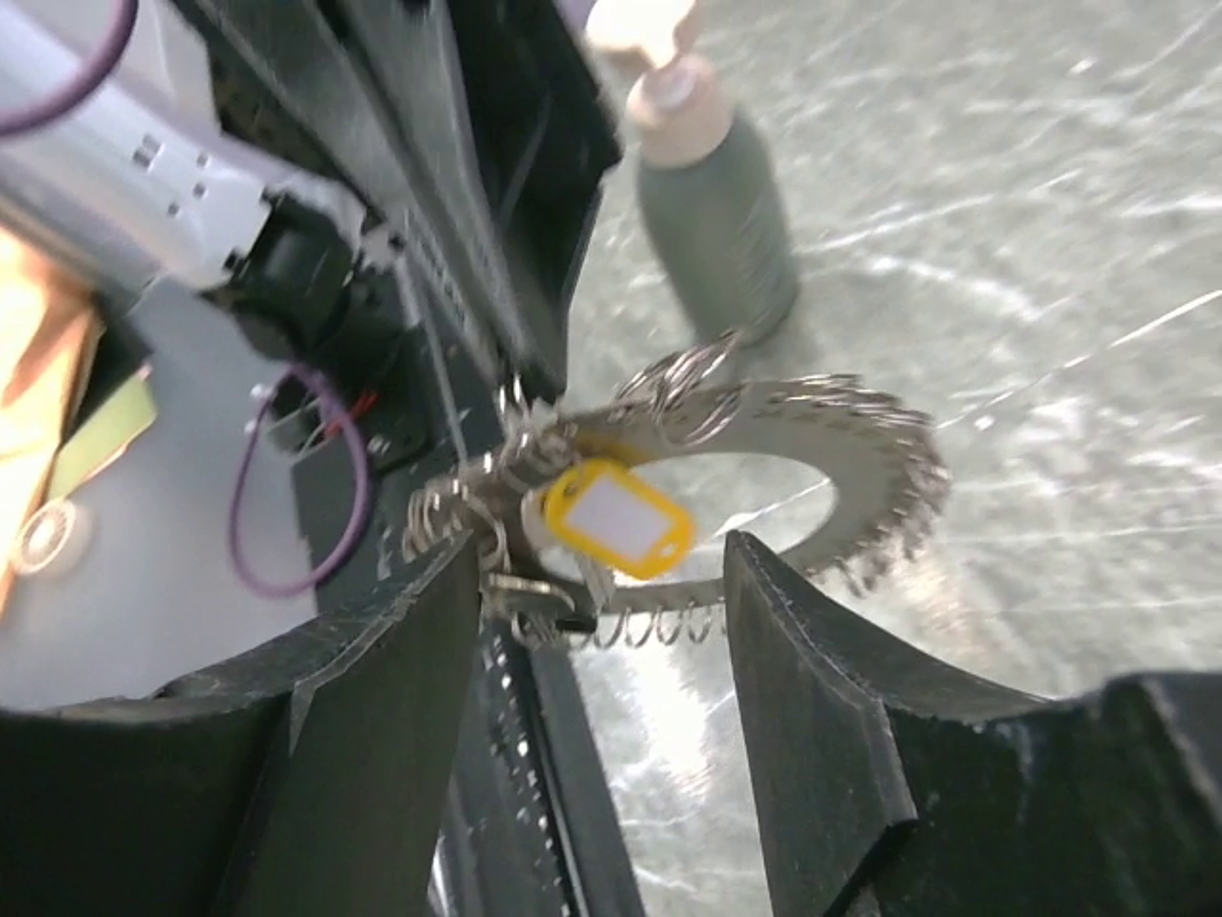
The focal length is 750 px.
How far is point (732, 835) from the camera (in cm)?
34.9
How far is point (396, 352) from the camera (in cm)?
55.9
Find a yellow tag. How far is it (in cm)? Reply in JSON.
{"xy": [600, 507], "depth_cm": 16.3}
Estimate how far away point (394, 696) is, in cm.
9.5
